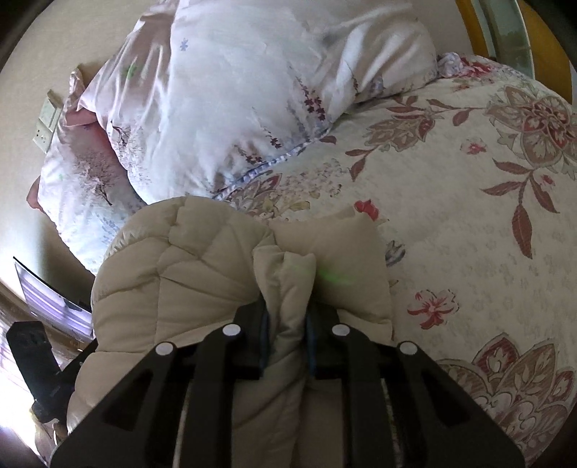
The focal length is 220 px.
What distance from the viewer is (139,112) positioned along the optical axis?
232 millimetres

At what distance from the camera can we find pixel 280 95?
20.1cm

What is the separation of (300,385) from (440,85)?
0.348 metres

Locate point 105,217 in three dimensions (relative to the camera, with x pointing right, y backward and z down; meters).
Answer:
(-0.367, -0.335, -0.035)

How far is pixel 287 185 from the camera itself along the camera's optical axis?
252mm

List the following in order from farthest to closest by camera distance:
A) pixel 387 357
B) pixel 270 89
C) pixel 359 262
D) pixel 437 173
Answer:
pixel 270 89
pixel 437 173
pixel 359 262
pixel 387 357

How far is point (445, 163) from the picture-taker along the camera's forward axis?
14.1 centimetres

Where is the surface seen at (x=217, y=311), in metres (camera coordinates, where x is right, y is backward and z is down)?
(-0.039, -0.117, 0.044)

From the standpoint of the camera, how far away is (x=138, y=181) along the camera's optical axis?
0.295 m

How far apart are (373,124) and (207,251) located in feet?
0.732

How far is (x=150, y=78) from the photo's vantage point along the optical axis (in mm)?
202

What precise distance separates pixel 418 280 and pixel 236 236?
11.7cm

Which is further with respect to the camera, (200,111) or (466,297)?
(200,111)

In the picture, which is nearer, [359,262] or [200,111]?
[359,262]

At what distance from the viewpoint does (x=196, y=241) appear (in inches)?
5.31

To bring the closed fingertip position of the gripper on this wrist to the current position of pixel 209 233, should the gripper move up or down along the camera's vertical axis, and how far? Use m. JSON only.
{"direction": "up", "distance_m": 0.038}

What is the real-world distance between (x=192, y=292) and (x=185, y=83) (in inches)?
9.24

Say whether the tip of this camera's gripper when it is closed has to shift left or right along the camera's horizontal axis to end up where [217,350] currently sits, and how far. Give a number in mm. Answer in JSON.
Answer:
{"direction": "left", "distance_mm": 26}

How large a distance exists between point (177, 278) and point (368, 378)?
0.391 feet

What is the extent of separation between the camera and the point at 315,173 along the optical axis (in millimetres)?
235

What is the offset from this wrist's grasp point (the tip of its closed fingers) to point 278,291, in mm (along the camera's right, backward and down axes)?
(-5, 30, -10)

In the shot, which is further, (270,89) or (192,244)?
(270,89)

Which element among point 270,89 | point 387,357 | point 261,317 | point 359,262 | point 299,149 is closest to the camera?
point 387,357

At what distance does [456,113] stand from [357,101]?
0.123 metres

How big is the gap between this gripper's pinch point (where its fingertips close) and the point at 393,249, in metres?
0.076

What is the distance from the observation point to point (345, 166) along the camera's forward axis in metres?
0.213

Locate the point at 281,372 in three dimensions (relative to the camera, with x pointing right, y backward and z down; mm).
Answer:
(-2, -86, 62)
